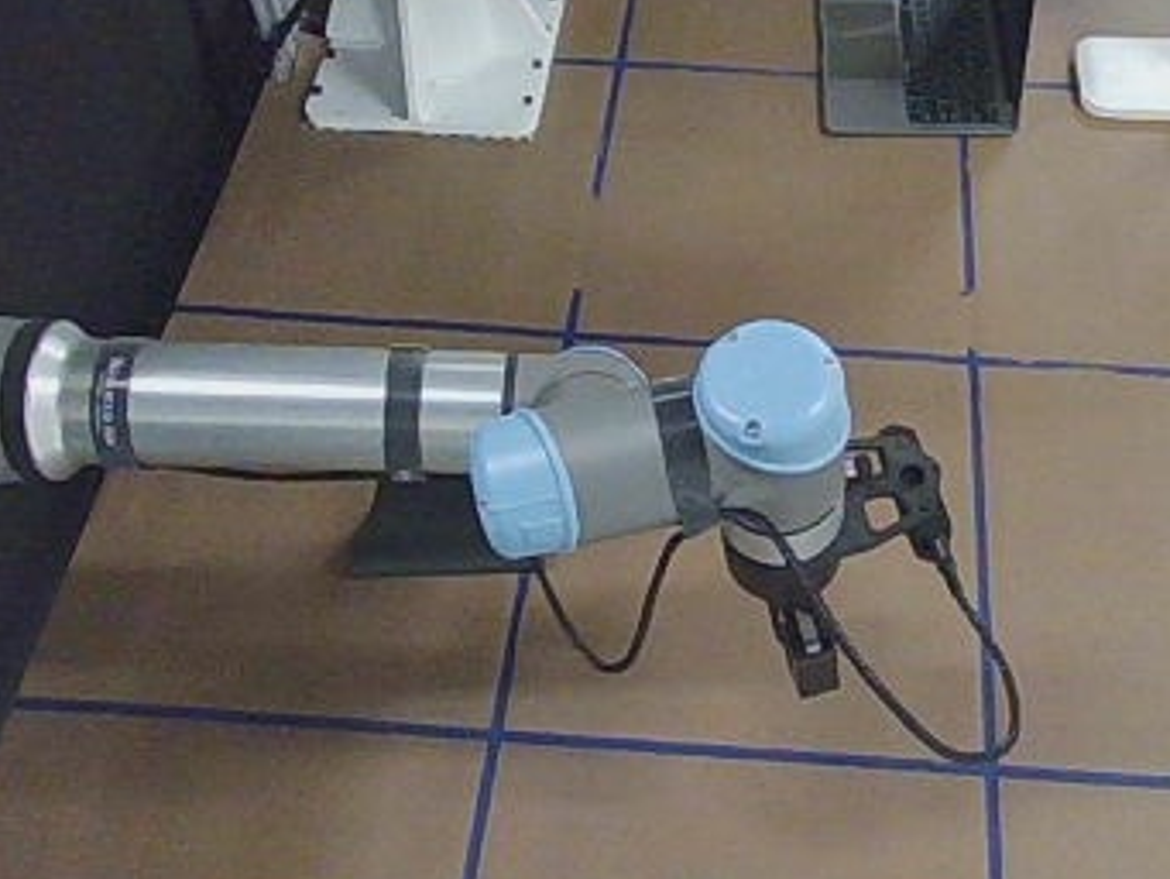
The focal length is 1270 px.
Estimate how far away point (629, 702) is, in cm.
103.7
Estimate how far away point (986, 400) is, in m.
1.213
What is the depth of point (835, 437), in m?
0.634
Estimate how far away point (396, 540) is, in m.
1.099
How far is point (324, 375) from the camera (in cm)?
74.0
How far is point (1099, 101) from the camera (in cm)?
144.0
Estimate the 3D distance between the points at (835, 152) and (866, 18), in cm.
21.6
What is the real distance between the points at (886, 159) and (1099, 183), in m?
0.231
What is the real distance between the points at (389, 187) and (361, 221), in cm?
5.1
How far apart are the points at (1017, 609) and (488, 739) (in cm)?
45.5
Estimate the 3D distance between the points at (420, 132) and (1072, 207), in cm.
71.8
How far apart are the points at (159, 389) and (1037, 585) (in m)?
0.721
